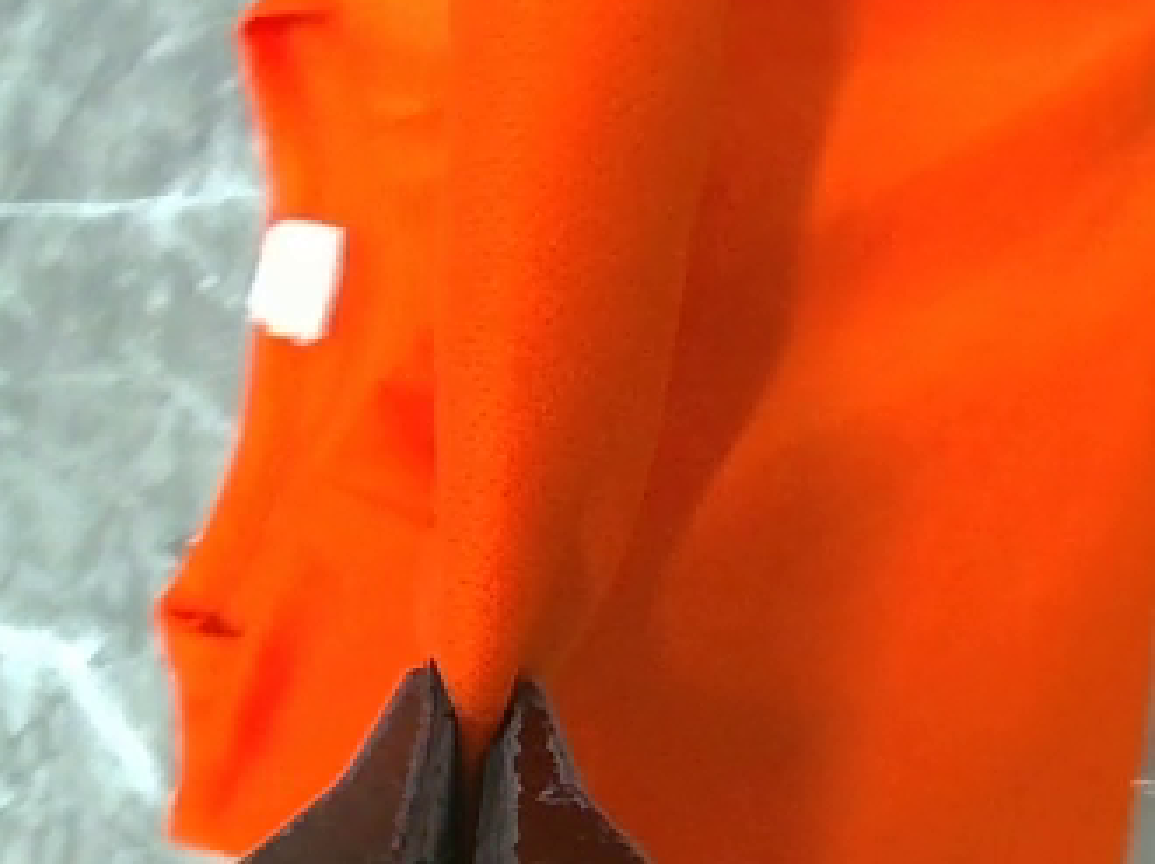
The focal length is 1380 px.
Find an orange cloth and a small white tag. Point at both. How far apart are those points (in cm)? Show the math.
Orange cloth: pixel (820, 508), depth: about 24.1 cm
Small white tag: pixel (302, 253), depth: about 31.2 cm
Gap across the image: about 12.0 cm
Depth gap = 31.2 - 24.1 = 7.1 cm
Total distance = sqrt(gap across the image^2 + depth gap^2) = sqrt(12.0^2 + 7.1^2) = 13.9 cm
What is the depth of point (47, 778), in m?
0.32
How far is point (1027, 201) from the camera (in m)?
0.25
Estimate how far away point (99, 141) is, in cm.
34.9
